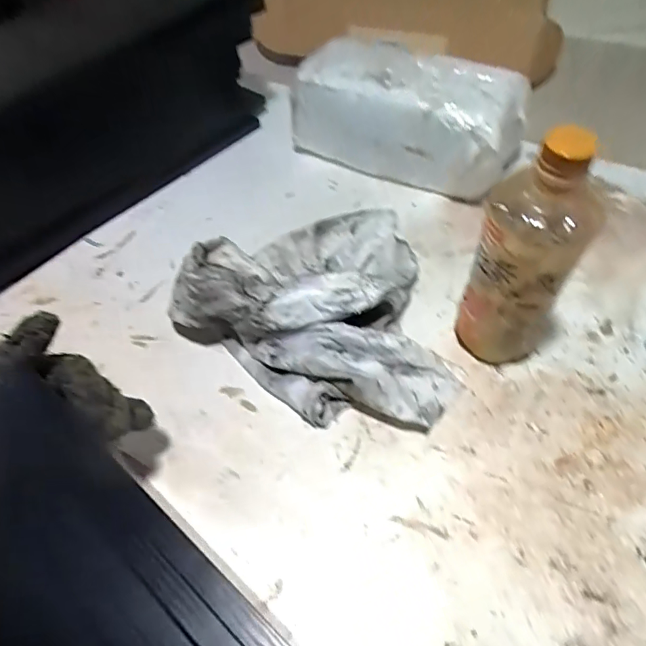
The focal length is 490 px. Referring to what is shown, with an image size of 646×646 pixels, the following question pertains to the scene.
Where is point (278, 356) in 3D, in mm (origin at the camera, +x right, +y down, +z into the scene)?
(-38, 29, 413)

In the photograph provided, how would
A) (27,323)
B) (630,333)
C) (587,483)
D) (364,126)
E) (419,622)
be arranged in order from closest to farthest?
(27,323) < (419,622) < (587,483) < (630,333) < (364,126)

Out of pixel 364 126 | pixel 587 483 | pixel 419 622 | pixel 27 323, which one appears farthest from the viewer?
pixel 364 126

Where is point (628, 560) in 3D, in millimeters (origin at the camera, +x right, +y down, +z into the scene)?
(207, 161, 331)

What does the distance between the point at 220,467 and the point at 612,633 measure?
0.283m

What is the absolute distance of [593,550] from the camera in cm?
33.5

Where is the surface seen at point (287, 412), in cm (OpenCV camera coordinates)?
(-2.9, 7.4, 40.1)

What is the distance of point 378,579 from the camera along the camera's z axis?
0.329 m

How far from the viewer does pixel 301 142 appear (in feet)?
1.929

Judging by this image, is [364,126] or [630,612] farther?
[364,126]

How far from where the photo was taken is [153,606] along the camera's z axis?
203 millimetres

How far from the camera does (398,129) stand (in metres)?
0.496

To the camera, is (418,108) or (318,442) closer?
(318,442)

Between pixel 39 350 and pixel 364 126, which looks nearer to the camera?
pixel 39 350

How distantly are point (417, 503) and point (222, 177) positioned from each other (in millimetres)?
466

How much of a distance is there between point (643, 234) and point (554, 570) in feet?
1.190

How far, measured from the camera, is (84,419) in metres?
0.281

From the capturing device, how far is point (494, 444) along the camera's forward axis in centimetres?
38.3

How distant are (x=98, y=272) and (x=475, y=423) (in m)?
0.401

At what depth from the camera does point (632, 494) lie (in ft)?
1.168

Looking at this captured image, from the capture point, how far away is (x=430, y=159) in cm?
50.7

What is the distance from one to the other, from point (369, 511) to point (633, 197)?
0.446 metres

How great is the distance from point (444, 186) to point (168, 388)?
0.347 metres
